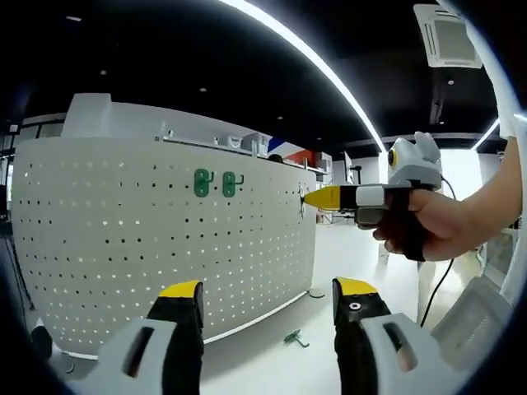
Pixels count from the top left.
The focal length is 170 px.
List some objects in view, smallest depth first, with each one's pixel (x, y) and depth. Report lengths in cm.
green hook: [202, 179]; 26.1 cm
green hook: [294, 336]; 27.7 cm

